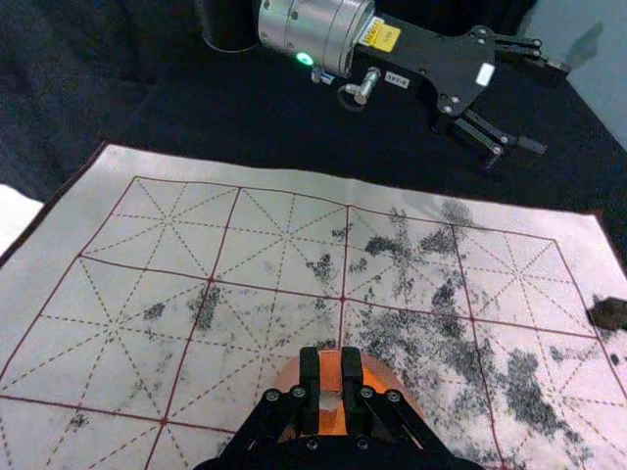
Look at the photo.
The photo places the small block at pixel <330, 370> at a depth of one hundred fifty-nine millimetres.
The photo places the spot at pixel <102, 188> at a depth of three hundred thirty-six millimetres.
The photo places the spot at pixel <278, 314> at a depth of two hundred seventy-two millimetres.
The photo places the spot at pixel <220, 81> at a depth of four hundred eighty millimetres.
The photo places the spot at pixel <22, 415> at a depth of two hundred thirteen millimetres.
